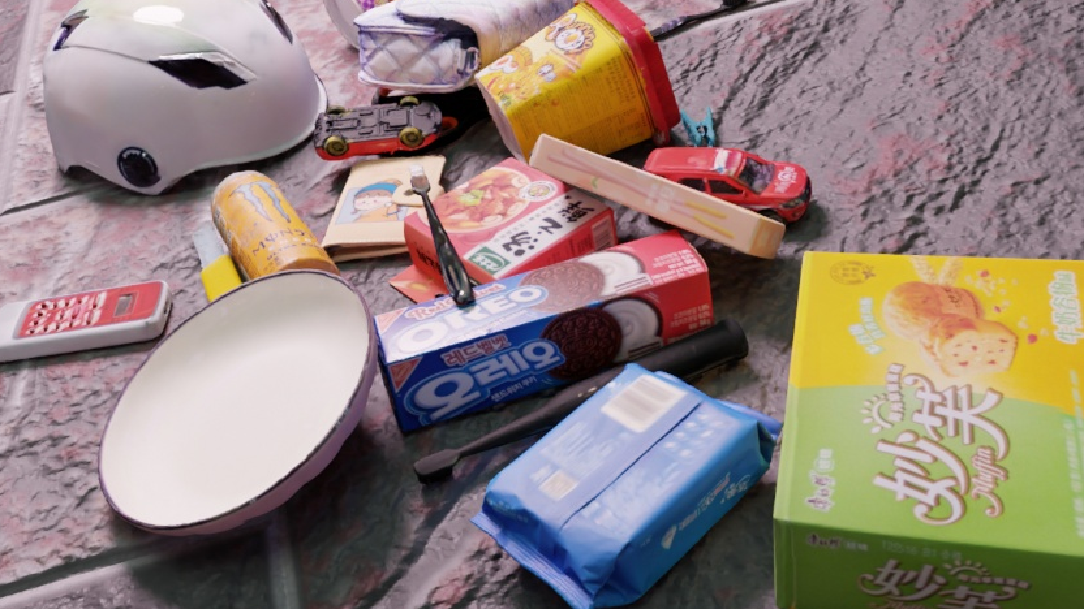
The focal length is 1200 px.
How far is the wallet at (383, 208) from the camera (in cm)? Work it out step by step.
Edge pixels: (323, 248), (445, 159)
Real size ≈ 11.6 cm
Size in the image = √((445 - 323)² + (248 - 159)²) = 151 px
Distance = focal length × real size / size in the image = 1200 × 11.6 / 151 = 92.2 cm
